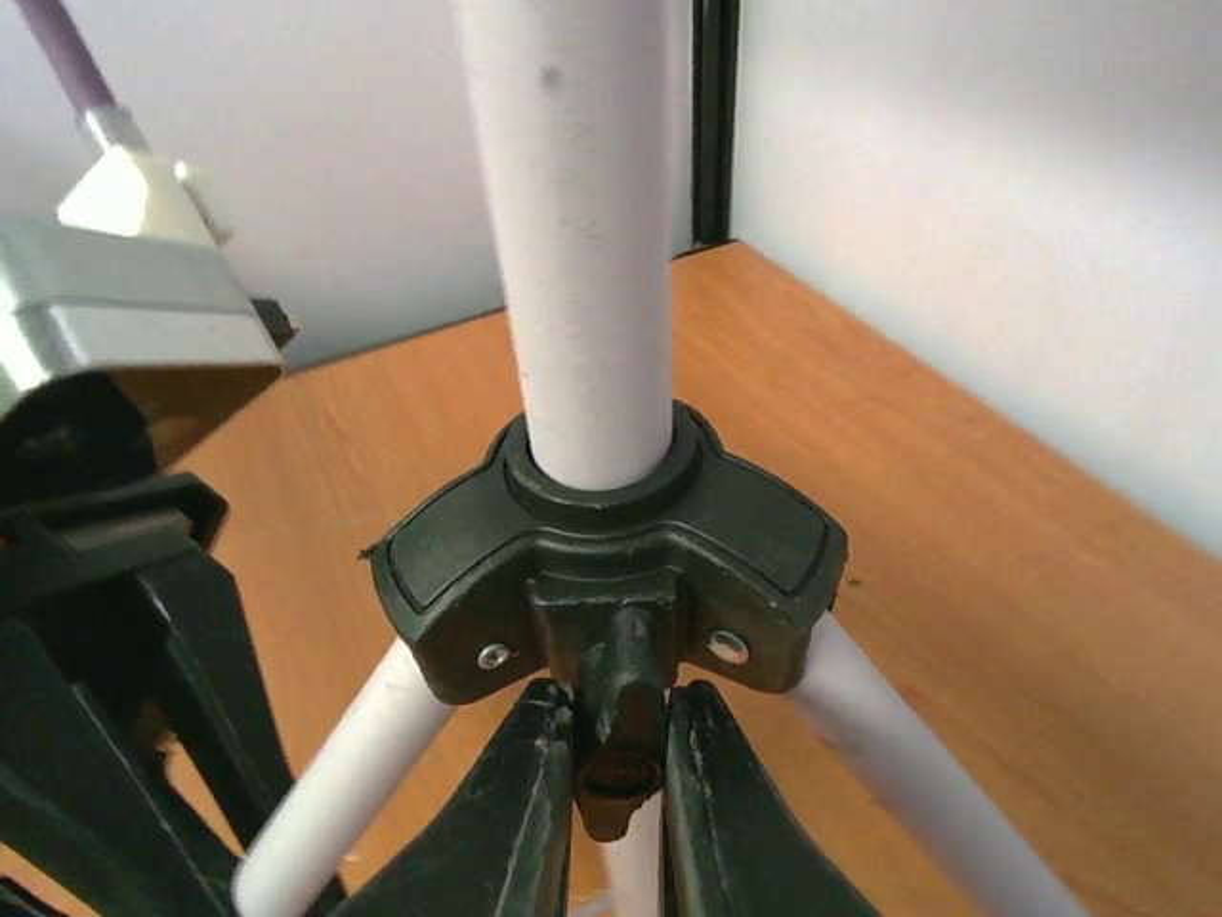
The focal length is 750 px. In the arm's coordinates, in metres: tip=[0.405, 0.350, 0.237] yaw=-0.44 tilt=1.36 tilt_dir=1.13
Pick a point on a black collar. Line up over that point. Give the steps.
Black collar: pixel (611, 554)
Where the gripper would land: (621, 709)
Offset right in the image ≈ -0.002 m
Offset up in the image ≈ 0.010 m
Image right, in the arm's axes = (cos(yaw), sin(yaw)) = (cos(-0.44), sin(-0.44)) = (0.905, -0.426)
Image up, in the arm's axes = (-sin(yaw), cos(yaw)) = (0.426, 0.905)
Move = offset right × image right + offset up × image up = -0.002 × (0.905, -0.426) + 0.010 × (0.426, 0.905) = (0.002, 0.010) m
New position = tip + move = (0.405, 0.350) + (0.002, 0.010) = (0.407, 0.360) m
Distance to move = √(0.002² + 0.010²) = 0.010 m
Already lined up (within 0.02 m)? 0.010 < 0.02, so yes
